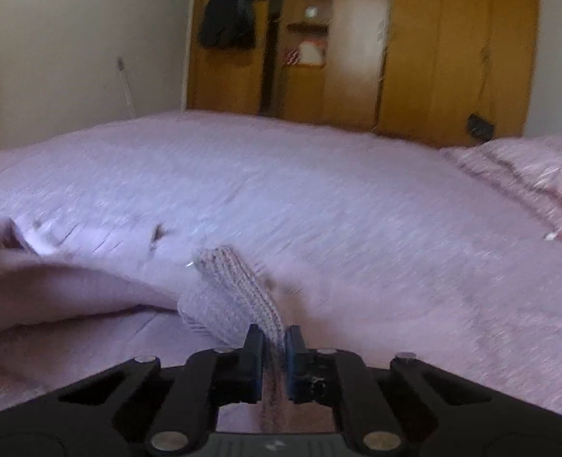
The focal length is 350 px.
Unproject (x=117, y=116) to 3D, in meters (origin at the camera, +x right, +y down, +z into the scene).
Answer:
(-1.258, -0.882, 2.511)

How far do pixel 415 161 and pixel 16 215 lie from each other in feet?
3.515

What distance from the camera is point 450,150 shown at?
4.539 feet

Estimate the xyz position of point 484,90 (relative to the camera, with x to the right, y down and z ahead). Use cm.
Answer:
(162.7, -112.9, 242.8)

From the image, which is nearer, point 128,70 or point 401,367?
point 401,367

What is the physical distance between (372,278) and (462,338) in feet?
0.412

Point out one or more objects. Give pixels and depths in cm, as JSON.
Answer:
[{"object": "yellow wooden wardrobe", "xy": [447, 39], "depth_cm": 233.7}, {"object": "hanging dark garment", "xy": [227, 5], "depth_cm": 275.1}, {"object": "pink floral bedspread", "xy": [326, 198], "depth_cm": 63.4}]

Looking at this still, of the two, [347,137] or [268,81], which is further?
[268,81]

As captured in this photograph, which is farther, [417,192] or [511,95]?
[511,95]

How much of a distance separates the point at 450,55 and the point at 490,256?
256.4 centimetres

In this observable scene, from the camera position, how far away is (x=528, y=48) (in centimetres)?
222.5

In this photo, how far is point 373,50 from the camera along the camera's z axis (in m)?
2.479

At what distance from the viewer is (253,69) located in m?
3.073

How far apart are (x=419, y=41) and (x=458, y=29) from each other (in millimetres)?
370

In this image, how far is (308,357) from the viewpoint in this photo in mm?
98

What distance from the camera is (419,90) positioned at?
2523 mm

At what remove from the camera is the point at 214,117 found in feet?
4.889

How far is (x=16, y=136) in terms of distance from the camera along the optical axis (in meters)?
1.652
